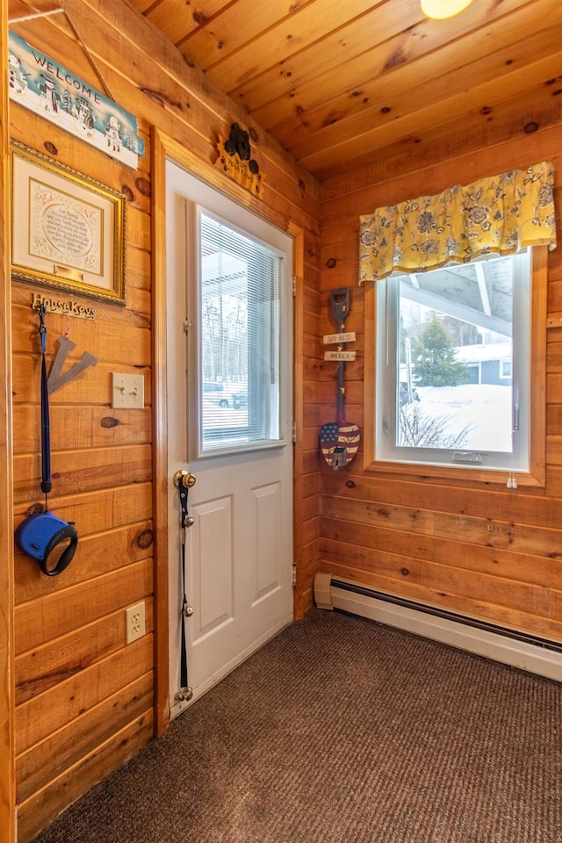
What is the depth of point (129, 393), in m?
1.36
